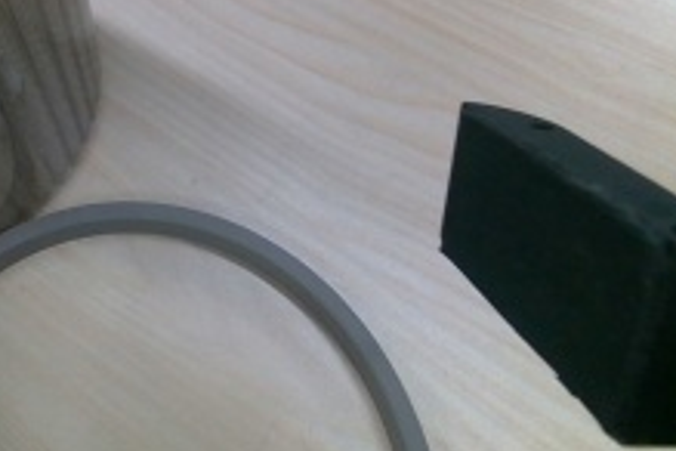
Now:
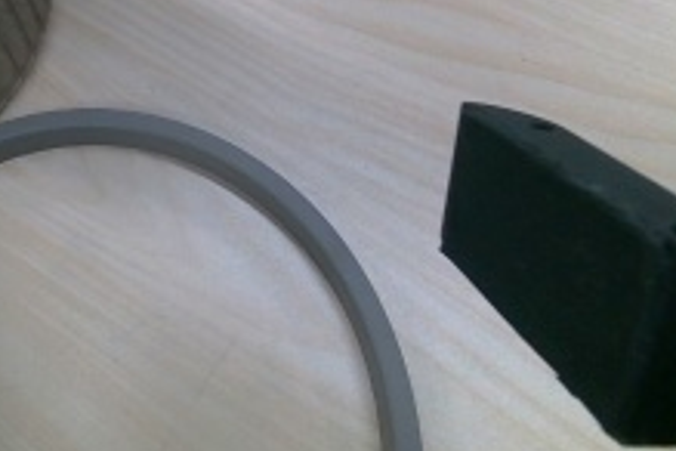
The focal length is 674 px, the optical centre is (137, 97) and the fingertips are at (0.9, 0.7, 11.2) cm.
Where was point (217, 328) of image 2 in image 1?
[258, 415]
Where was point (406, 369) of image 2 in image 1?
out of view
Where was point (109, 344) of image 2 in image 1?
[158, 426]
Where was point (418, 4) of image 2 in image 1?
[438, 111]
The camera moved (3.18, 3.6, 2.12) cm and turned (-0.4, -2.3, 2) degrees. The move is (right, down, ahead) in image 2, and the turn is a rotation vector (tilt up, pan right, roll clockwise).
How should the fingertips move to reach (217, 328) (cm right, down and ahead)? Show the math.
Same point in image 1: (258, 415)
Lens distortion: small
Corrected for the turn = (258, 415) rotated by (0.4, 2.3, -2) degrees = (297, 407)
Parallax in x = 297 - 217 = 80 px
Pixels from centre = 297 - 137 = 160 px
Depth = (focal length * move right - pixels from centre * move ahead) / parallax = (674 * 3.18 - 160 * 2.12) / 80 = (2143.32 - 339.2) / 80 = 1804.12 / 80 = 22.6 cm
Right of the camera = (x - centre x) * depth / focal length = (217 - 137) * 22.6 / 674 = 2.7 cm
Down from the camera = (y - centre y) * depth / focal length = (328 - 97) * 22.6 / 674 = 7.7 cm
From the fingertips = (right, down, depth) - fingertips = (2.7, 7.7, 22.6) - (0.9, 0.7, 11.2) = (1.8, 7.0, 11.4) cm
Between the fingers? no
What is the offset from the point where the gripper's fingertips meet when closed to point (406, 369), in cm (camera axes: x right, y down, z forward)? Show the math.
Same point in image 1: out of view, so can't triangulate
Depth ≈ 20.3 cm
Right of the camera = (x - centre x) * depth / focal length = (406 - 137) * 20.3 / 674 = 8.1 cm
Down from the camera = (y - centre y) * depth / focal length = (369 - 97) * 20.3 / 674 = 8.2 cm
From the fingertips = (right, down, depth) - fingertips = (8.1, 8.2, 20.3) - (0.9, 0.7, 11.2) = (7.2, 7.5, 9.1) cm
Between the fingers? no
